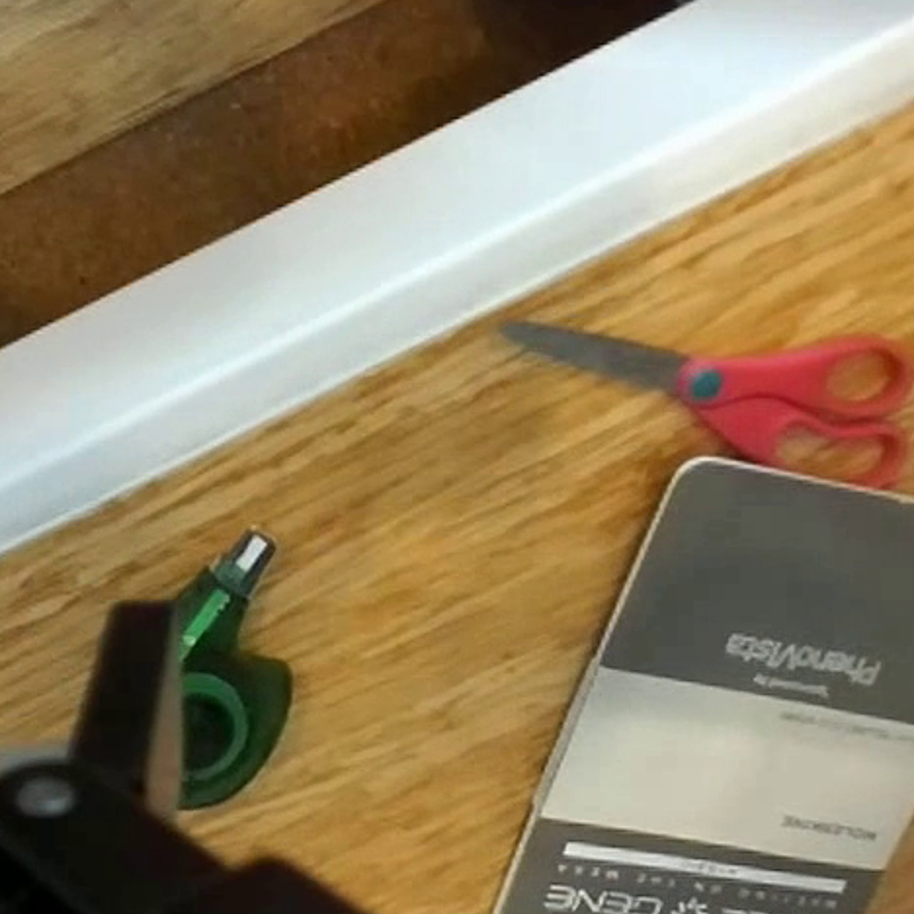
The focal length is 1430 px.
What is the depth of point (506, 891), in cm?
45.6
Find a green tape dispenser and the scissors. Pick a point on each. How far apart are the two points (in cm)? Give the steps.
Green tape dispenser: pixel (239, 682), depth ≈ 40.4 cm
Scissors: pixel (768, 405), depth ≈ 40.7 cm
Gap across the image ≈ 16.9 cm
Depth gap = 40.7 - 40.4 = 0.3 cm
Total distance = √(gap across the image² + depth gap²) = √(16.9² + 0.3²) = 16.9 cm
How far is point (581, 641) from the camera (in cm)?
43.2
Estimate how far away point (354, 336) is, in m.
0.389
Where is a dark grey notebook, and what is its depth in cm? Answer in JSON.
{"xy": [743, 766], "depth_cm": 44.8}
